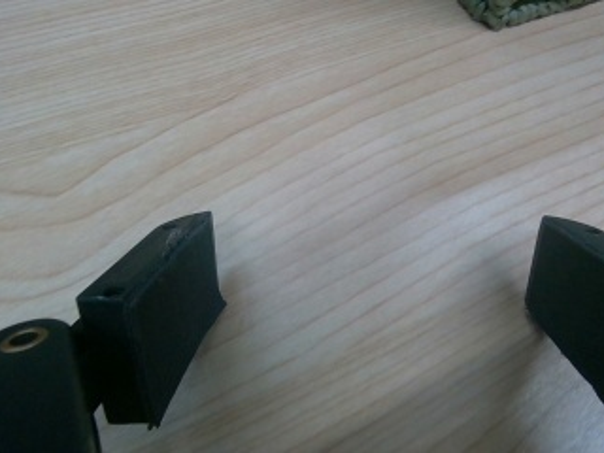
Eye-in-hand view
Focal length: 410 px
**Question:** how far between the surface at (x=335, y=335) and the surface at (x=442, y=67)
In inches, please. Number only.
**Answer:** 3.8

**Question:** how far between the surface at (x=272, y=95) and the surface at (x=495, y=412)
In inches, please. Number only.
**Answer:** 4.2

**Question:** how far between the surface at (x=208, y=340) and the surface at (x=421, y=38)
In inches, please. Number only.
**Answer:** 4.7

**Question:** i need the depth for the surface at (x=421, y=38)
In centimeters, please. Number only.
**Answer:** 14.0

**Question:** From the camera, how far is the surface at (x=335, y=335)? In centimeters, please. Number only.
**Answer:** 9.7

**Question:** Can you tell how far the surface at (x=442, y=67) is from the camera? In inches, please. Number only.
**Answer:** 5.2

